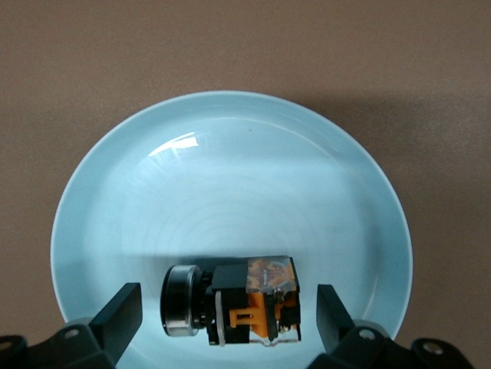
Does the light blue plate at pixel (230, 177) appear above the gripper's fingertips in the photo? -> Yes.
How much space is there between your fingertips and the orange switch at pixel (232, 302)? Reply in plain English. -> Straight-line range from the fingertips to the orange switch at pixel (232, 302): 1.1 in.
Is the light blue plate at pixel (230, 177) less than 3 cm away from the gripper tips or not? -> no
